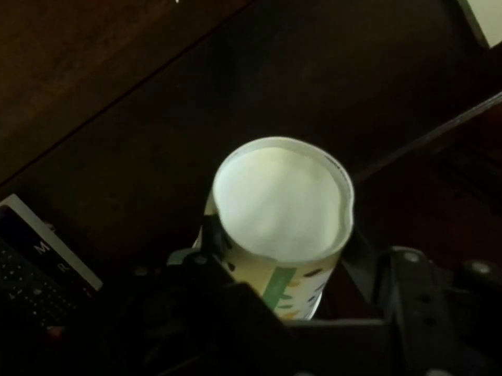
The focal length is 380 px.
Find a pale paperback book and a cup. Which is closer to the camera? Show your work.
Pale paperback book: at (497, 17), depth ~ 35.8 cm
Cup: at (281, 200), depth ~ 15.5 cm
Comparison: 15.5 < 35.8
Closer: cup
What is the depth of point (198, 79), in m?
0.401
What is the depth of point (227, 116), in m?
0.419
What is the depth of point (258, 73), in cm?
39.9
